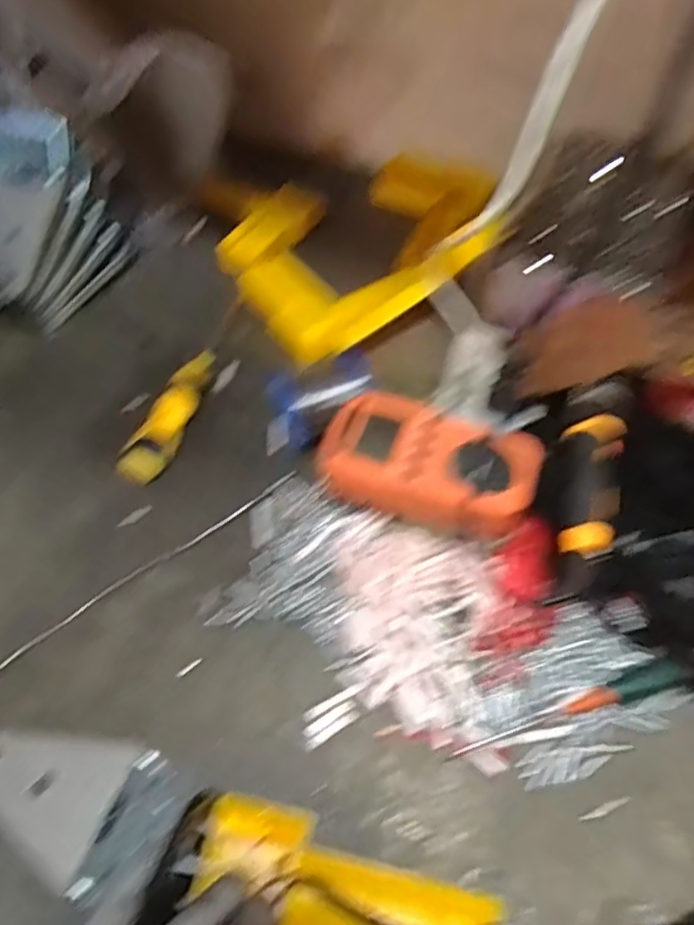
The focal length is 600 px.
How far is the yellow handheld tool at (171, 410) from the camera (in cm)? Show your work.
Edge pixels: (214, 353), (128, 480)
Actual size across the line of sight ≈ 12.0 cm
Size in pixels = √((214 - 128)² + (480 - 353)²) = 153 px
Distance = focal length × actual size / size in pixels = 600 × 12.0 / 153 = 47.1 cm
